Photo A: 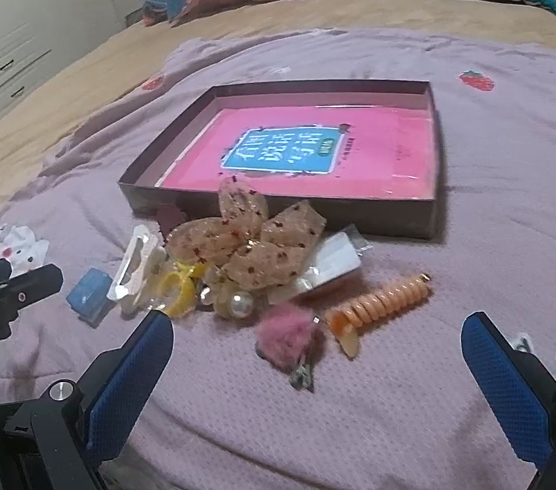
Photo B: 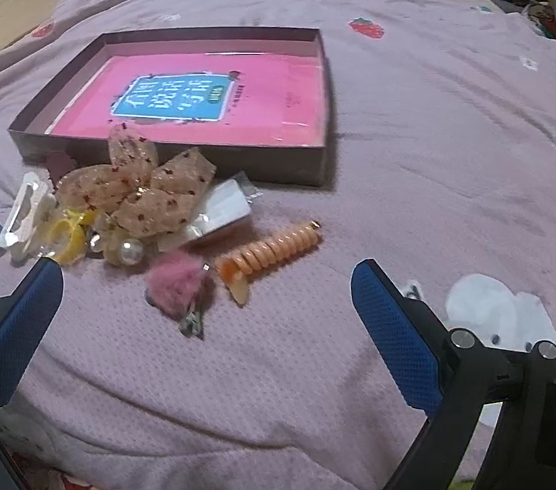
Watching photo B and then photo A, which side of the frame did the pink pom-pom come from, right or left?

left

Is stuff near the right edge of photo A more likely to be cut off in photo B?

no

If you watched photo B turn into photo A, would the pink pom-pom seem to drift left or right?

right

